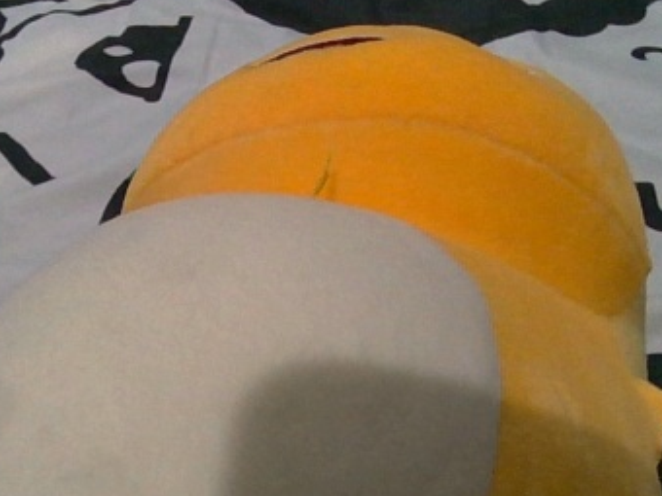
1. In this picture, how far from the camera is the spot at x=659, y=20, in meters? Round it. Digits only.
0.46
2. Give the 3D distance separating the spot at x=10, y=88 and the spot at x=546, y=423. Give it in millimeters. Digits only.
360
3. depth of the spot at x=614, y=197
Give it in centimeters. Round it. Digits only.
12
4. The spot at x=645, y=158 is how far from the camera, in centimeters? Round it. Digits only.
32
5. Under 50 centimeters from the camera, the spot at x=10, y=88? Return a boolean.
True
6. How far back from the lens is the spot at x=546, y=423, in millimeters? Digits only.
83
